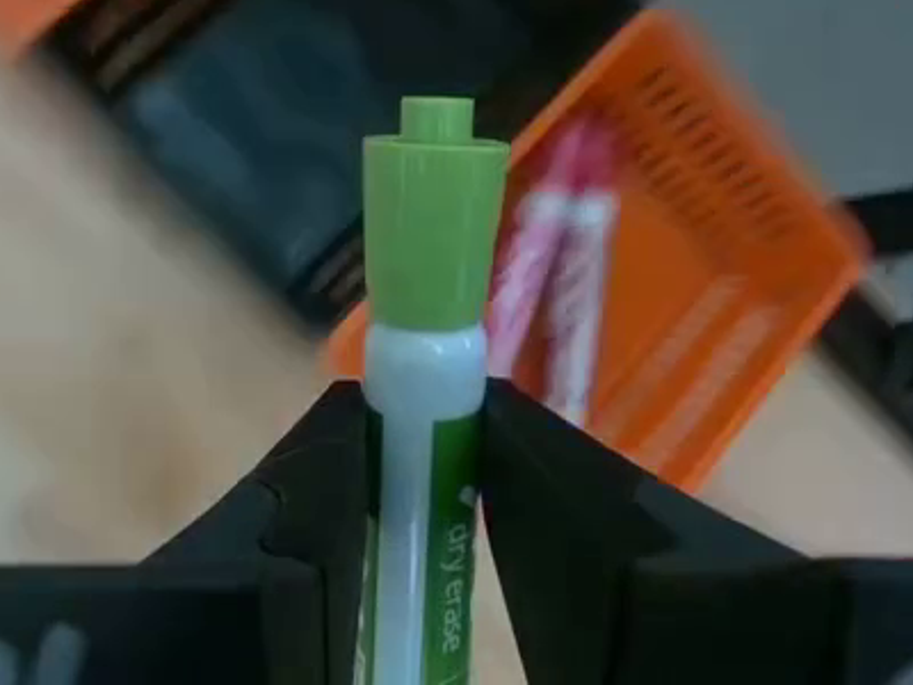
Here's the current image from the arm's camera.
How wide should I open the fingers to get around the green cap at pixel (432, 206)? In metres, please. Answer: 0.016 metres
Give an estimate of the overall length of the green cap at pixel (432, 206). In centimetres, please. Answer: 2.8 centimetres
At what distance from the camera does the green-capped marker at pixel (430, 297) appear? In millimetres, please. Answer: 90 millimetres
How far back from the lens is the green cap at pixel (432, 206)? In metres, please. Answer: 0.087 metres
